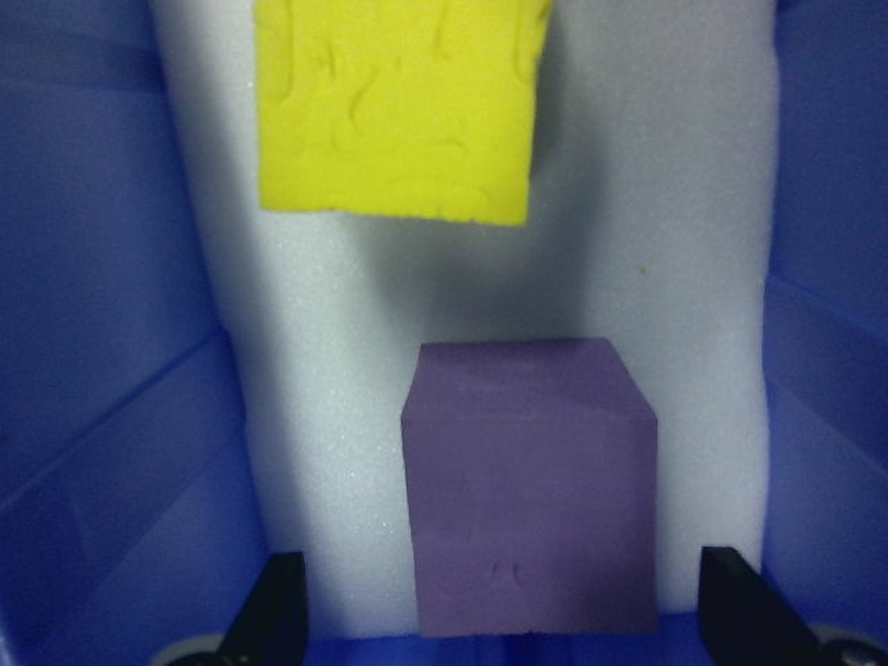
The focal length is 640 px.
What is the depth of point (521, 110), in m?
0.130
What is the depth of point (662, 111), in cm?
18.4
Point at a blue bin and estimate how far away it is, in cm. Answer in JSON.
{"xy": [133, 551], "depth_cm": 15.7}
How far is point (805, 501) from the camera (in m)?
0.189
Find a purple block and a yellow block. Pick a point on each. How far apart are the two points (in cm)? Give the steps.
Purple block: at (532, 436), depth ≈ 15.0 cm
Yellow block: at (396, 103), depth ≈ 13.2 cm
Offset across the image ≈ 7.7 cm
Depth offset = 15.0 - 13.2 = 1.8 cm
Distance = √(offset across the image² + depth offset²) = √(7.7² + 1.8²) = 7.9 cm
